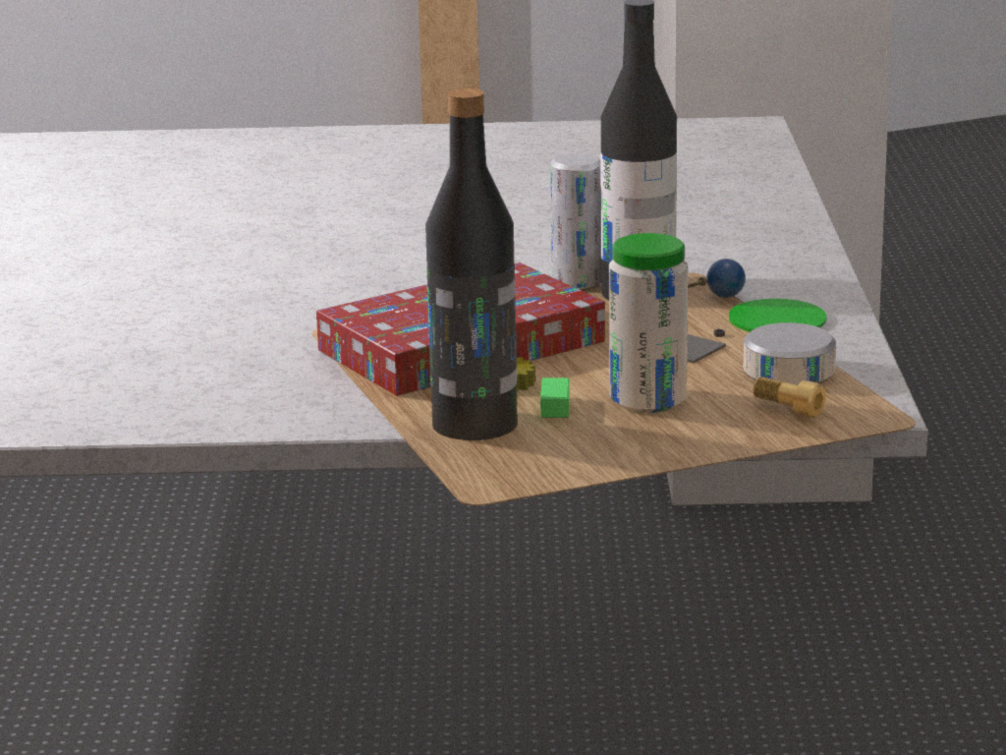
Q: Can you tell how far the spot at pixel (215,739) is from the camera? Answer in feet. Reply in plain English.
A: The distance between the lens and the spot at pixel (215,739) is 9.5 feet.
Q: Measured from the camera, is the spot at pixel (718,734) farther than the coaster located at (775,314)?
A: Yes.
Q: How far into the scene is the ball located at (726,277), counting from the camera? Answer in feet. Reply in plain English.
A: The ball located at (726,277) appears at a camera distance of 7.6 feet.
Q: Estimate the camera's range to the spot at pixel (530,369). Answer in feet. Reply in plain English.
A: The estimated depth of the spot at pixel (530,369) from the camera is 6.9 feet.
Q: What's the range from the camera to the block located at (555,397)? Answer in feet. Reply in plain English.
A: The photo places the block located at (555,397) at a depth of 6.7 feet.
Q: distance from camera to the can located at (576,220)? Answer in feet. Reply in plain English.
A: The distance from the camera to the can located at (576,220) is 7.6 feet.
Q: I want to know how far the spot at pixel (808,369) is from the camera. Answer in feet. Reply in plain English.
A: The spot at pixel (808,369) appears at a camera distance of 6.9 feet.
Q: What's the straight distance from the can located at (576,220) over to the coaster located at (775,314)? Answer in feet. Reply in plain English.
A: As the crow flies, the can located at (576,220) to the coaster located at (775,314) is 0.7 feet.
